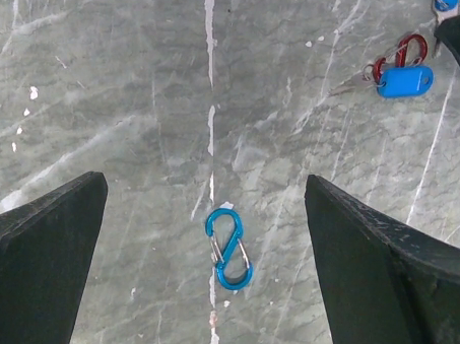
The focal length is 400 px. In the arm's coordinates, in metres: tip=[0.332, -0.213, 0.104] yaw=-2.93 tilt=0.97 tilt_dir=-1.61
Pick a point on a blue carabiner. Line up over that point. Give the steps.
Blue carabiner: pixel (222, 257)
Spot straight below the gripper: (171, 175)
Offset right in the image ≈ 0.031 m
Offset up in the image ≈ -0.050 m
Image right, in the arm's axes = (cos(yaw), sin(yaw)) = (cos(-2.93), sin(-2.93)) = (-0.978, -0.210)
Image up, in the arm's axes = (-sin(yaw), cos(yaw)) = (0.210, -0.978)
Move = offset right * image right + offset up * image up = 0.031 * (-0.978, -0.210) + (-0.050) * (0.210, -0.978) = (-0.041, 0.042) m
Target = tip + move = (0.332, -0.213) + (-0.041, 0.042) = (0.291, -0.171) m
Length of the move = sqrt((-0.041)^2 + 0.042^2) = 0.059 m
Lined up before the move (within 0.02 m)? 0.059 >= 0.02, so no
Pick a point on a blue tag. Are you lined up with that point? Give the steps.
Blue tag: pixel (400, 81)
Spot straight below the gripper: (171, 175)
Offset right in the image ≈ 0.161 m
Offset up in the image ≈ 0.065 m
Image right, in the arm's axes = (cos(yaw), sin(yaw)) = (cos(-2.93), sin(-2.93)) = (-0.978, -0.210)
Image up, in the arm's axes = (-sin(yaw), cos(yaw)) = (0.210, -0.978)
Move = offset right * image right + offset up * image up = 0.161 * (-0.978, -0.210) + 0.065 * (0.210, -0.978) = (-0.144, -0.097) m
Target = tip + move = (0.332, -0.213) + (-0.144, -0.097) = (0.188, -0.310) m
Length of the move = sqrt((-0.144)^2 + (-0.097)^2) = 0.174 m
Lined up (within 0.02 m)? 0.174 >= 0.02, so no
